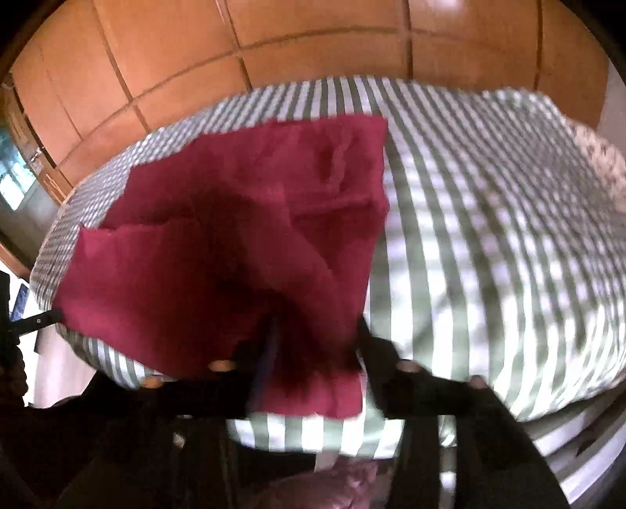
How far is point (x=405, y=179) to point (x=295, y=388)?
A) 21.7 cm
B) 5.0 cm
C) 10.4 cm
A
Estimate the distance that separates point (x=360, y=200) and point (x=480, y=290).
A) 12.1 cm
B) 18.3 cm
A
Please tell me the depth of point (x=355, y=264) as seen from the camera.
A) 35.5 cm
B) 16.6 cm
C) 7.8 cm
B
closer to camera: point (x=354, y=258) or point (x=295, y=388)?
A) point (x=354, y=258)
B) point (x=295, y=388)
B
At what distance from the camera does point (x=480, y=290) appear?
A) 24.3 cm
B) 14.4 cm
C) 5.0 cm
D) 8.5 cm
B
